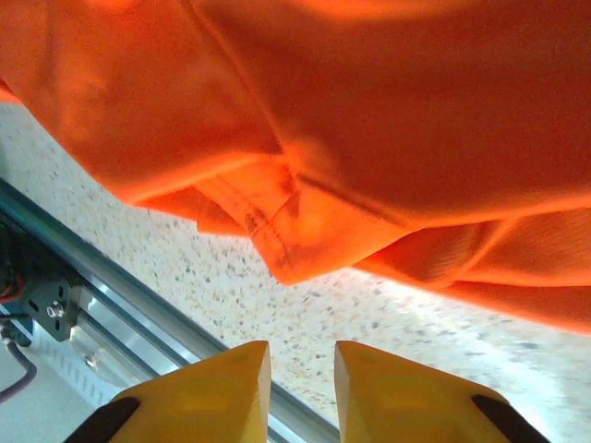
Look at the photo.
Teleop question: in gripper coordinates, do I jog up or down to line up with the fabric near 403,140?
For pointing at the fabric near 403,140, the required vertical shift in the end effector's frame is up.
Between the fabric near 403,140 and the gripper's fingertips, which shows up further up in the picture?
The fabric near 403,140 is further up in the picture.
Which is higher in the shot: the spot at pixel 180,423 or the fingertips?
The fingertips are higher in the shot.
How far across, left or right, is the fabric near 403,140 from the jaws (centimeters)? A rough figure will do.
Roughly 4 centimeters to the right for the fabric near 403,140.
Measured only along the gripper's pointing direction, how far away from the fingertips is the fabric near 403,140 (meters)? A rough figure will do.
Roughly 0.07 meters ahead of the tips.
